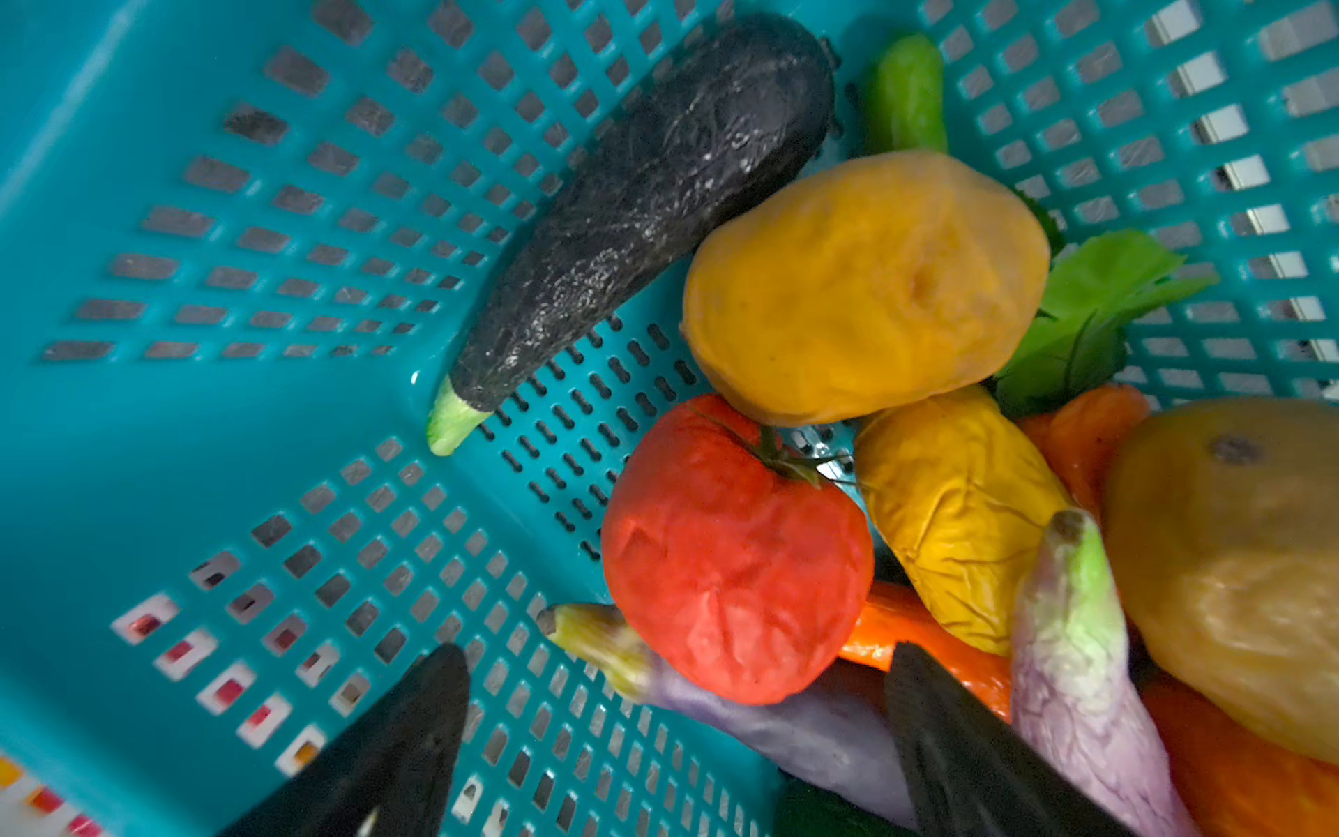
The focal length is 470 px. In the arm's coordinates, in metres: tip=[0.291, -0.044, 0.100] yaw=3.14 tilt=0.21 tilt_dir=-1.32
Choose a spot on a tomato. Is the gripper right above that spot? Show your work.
Tomato: pixel (736, 550)
Going straight down, the gripper lands at: (674, 611)
Offset right in the image ≈ 0.014 m
Offset up in the image ≈ 0.015 m
Image right, in the arm's axes = (cos(yaw), sin(yaw)) = (cos(3.14), sin(3.14)) = (-1.000, 0.002)
Image up, in the arm's axes = (-sin(yaw), cos(yaw)) = (-0.002, -1.000)
Move = offset right × image right + offset up × image up = 0.014 × (-1.000, 0.002) + 0.015 × (-0.002, -1.000) = (-0.014, -0.015) m
Target = tip + move = (0.291, -0.044) + (-0.014, -0.015) = (0.277, -0.059) m
Distance to move = √((-0.014)² + (-0.015)²) = 0.021 m
Lined up (within 0.02 m)? 0.021 ≥ 0.02, so no
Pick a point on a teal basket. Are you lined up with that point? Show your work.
Teal basket: pixel (281, 172)
Going straight down, the gripper lands at: (674, 611)
Offset right in the image ≈ -0.068 m
Offset up in the image ≈ 0.088 m
Image right, in the arm's axes = (cos(yaw), sin(yaw)) = (cos(3.14), sin(3.14)) = (-1.000, 0.002)
Image up, in the arm's axes = (-sin(yaw), cos(yaw)) = (-0.002, -1.000)
Move = offset right × image right + offset up × image up = -0.068 × (-1.000, 0.002) + 0.088 × (-0.002, -1.000) = (0.068, -0.088) m
Target = tip + move = (0.291, -0.044) + (0.068, -0.088) = (0.359, -0.132) m
Distance to move = √(0.068² + (-0.088)²) = 0.111 m
Lined up (within 0.02 m)? 0.111 ≥ 0.02, so no
